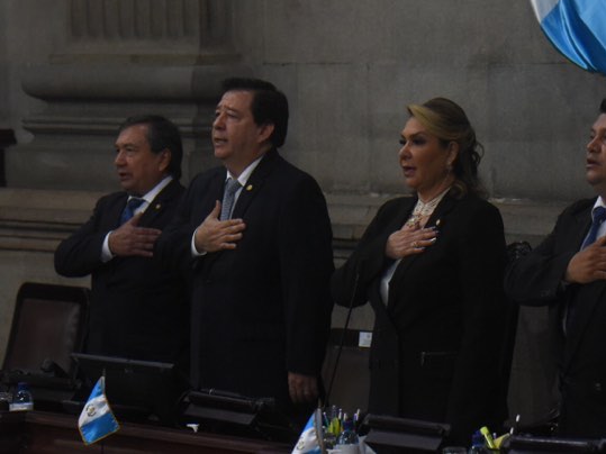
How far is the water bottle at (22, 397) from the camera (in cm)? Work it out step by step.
Endpoints: (21, 382), (21, 411)
Physical size: about 9.7 cm
Apparent size = 411 - 382 = 29 px
Focal length: about 2780 px
Depth = focal length * physical size / apparent size = 2780 * 9.7 / 29 = 929.9 cm
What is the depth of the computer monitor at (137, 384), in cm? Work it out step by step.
Endpoints: (76, 376), (186, 388)
Physical size: about 34.6 cm
Apparent size = sqrt((186 - 76)^2 + (388 - 376)^2) = 111 px
Depth = focal length * physical size / apparent size = 2780 * 34.6 / 111 = 866.6 cm
